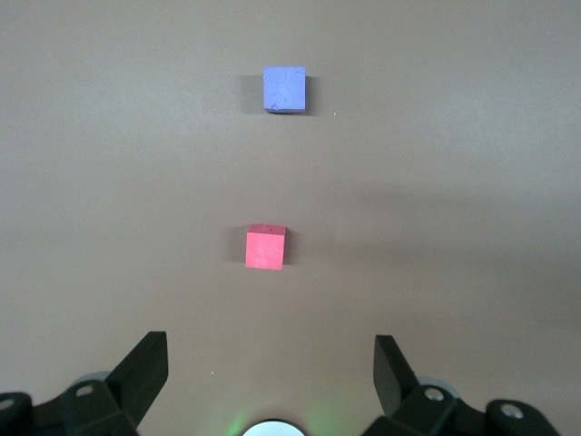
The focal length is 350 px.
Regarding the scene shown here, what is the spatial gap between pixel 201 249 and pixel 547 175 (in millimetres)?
612

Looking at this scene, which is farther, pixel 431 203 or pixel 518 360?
pixel 518 360

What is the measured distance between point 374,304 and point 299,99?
0.384 metres

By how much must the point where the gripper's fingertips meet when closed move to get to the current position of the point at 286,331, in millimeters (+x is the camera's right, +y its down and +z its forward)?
(-3, 143, 496)

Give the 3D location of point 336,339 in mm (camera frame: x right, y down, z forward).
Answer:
(81, 221, 663)

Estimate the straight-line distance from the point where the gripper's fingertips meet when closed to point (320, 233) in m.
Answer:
0.461

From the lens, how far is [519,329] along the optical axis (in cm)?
65.5

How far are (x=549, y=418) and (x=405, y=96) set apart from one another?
2.264ft

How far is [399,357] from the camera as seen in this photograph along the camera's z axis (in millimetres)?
129

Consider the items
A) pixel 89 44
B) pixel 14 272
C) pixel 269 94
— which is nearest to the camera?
pixel 269 94

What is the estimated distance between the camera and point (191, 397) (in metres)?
0.694

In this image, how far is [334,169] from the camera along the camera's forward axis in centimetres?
59.5

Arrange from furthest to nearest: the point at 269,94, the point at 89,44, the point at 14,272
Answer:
the point at 14,272 → the point at 89,44 → the point at 269,94

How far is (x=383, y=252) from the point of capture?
0.625 metres

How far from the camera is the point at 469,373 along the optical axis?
2.219 ft

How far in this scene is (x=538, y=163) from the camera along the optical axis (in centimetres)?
58.9

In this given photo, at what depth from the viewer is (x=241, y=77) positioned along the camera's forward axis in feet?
1.852

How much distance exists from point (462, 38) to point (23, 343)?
0.951 m

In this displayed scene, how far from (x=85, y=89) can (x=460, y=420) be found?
0.668m

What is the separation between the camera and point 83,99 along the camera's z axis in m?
0.573

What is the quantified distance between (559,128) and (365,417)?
63.3 cm

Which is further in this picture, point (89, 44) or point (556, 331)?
point (556, 331)

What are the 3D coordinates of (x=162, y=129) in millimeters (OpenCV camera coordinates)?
(-219, -154, 583)

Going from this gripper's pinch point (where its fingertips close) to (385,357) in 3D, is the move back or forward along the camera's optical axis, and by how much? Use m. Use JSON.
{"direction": "back", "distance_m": 0.033}

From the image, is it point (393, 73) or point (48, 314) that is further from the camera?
point (48, 314)

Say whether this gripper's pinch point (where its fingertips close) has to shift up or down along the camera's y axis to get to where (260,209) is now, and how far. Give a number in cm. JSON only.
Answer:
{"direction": "up", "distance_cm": 8.4}

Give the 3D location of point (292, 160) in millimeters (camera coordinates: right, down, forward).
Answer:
(-1, -103, 592)
